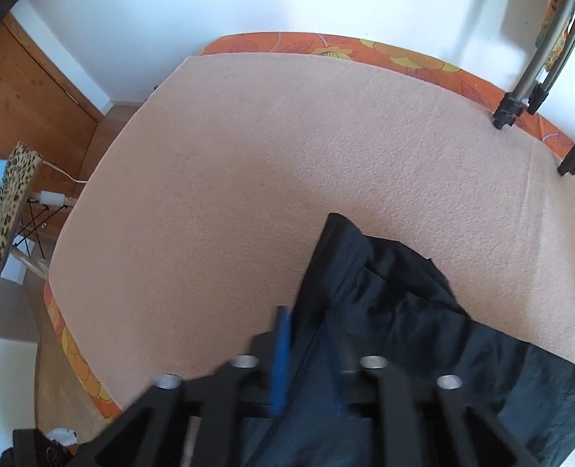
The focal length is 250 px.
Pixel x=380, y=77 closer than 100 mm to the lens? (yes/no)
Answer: no
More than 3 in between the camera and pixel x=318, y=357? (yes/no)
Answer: yes
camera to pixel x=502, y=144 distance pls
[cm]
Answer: around 18.6 cm
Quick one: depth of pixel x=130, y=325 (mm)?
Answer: around 217 mm
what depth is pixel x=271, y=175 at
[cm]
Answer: around 23.4 cm
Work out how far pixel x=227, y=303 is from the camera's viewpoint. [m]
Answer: around 0.201 m
